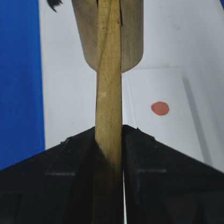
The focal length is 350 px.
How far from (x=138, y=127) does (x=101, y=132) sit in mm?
193

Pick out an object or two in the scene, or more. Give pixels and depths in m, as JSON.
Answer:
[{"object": "raised strip", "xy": [193, 118], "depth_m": 0.340}, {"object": "handle", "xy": [108, 91], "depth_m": 0.135}]

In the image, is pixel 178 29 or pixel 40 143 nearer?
pixel 40 143

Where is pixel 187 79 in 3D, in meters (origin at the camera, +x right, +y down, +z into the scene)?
(0.079, -0.034, 0.365)

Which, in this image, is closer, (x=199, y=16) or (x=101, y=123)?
(x=101, y=123)

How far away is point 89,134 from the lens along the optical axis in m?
0.13

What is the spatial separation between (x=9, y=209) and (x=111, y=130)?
6.4 cm

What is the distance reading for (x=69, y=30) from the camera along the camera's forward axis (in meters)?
0.40

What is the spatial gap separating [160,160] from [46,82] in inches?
11.04

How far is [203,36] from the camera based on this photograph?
397 mm

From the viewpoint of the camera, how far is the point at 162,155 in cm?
10.0

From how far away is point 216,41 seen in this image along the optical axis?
1.289ft

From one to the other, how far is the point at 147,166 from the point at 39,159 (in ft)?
0.10

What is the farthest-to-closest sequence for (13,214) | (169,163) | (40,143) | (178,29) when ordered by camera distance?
(178,29) → (40,143) → (169,163) → (13,214)

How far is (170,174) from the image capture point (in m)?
0.09

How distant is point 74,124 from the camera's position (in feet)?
1.10

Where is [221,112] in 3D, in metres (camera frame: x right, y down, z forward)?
(0.109, 0.000, 0.346)

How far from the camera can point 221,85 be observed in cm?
36.2
